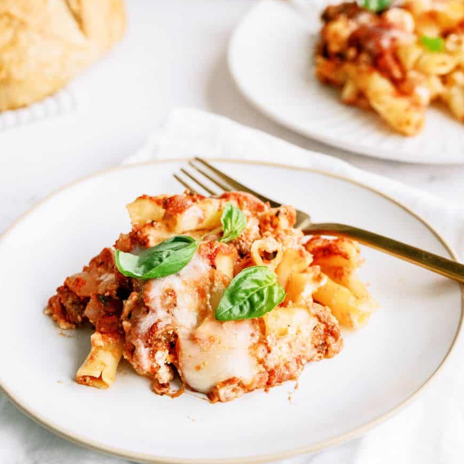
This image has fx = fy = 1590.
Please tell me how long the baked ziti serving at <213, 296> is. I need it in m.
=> It's 0.143 metres long.
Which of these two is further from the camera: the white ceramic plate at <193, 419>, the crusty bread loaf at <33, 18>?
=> The crusty bread loaf lies farther out.
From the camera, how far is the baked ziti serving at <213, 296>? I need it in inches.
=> I'd estimate 28.0 inches.
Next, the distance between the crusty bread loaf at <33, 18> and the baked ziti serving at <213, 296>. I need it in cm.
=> About 34.7 centimetres, straight-line.
